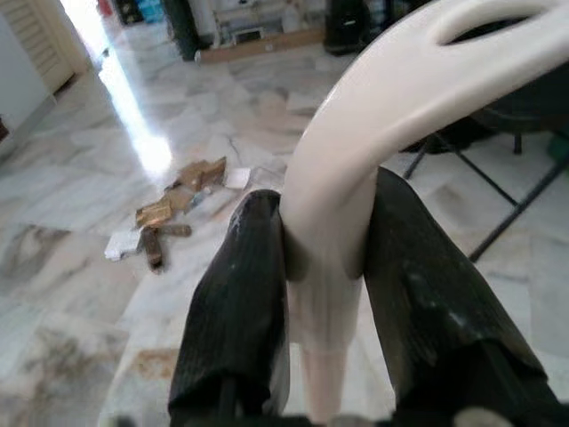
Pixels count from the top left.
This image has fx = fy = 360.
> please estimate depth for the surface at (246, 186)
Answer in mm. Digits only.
1416
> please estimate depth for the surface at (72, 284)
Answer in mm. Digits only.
1154
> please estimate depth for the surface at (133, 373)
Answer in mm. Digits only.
894
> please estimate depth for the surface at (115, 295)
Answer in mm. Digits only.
1090
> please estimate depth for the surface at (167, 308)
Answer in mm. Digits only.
1027
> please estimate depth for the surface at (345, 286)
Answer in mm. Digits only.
88
